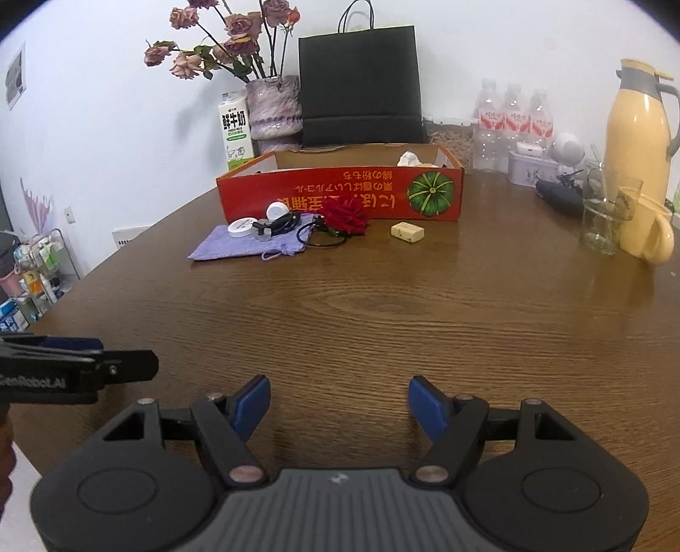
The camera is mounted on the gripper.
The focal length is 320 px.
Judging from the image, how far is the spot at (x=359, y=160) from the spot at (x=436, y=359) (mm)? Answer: 460
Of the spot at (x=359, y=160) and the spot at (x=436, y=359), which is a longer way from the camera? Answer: spot at (x=359, y=160)
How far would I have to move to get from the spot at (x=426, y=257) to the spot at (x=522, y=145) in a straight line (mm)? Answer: 443
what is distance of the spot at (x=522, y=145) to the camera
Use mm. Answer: 498
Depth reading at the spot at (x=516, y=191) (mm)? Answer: 477
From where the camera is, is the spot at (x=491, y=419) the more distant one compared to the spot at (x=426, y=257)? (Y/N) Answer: N
